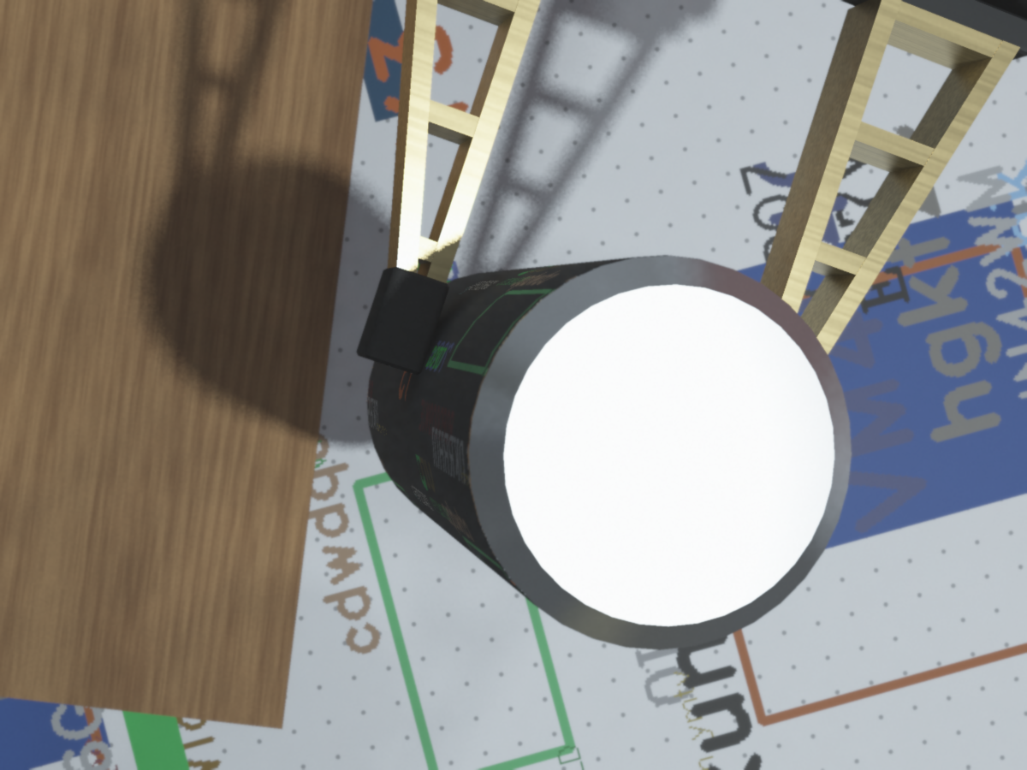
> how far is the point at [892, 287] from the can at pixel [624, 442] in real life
around 28.6 cm
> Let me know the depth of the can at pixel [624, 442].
around 23.6 cm
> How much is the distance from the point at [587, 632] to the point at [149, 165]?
around 29.9 cm
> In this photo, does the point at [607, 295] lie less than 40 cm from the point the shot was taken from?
yep
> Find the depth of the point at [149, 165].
around 50.0 cm
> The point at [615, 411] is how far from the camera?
around 23.5 cm
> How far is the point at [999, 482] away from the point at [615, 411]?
around 29.4 cm
